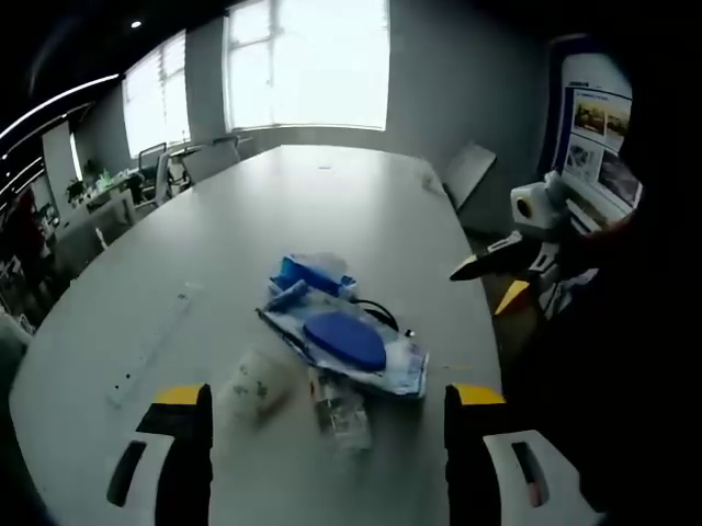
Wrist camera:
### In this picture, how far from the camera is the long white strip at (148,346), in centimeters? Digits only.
32.0

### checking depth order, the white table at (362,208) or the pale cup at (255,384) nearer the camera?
pale cup

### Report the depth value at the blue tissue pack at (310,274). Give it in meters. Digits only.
0.417

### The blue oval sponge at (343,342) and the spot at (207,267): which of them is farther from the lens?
spot at (207,267)

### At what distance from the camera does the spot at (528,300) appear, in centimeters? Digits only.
19.6

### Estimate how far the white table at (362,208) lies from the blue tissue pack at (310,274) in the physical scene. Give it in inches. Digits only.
13.8

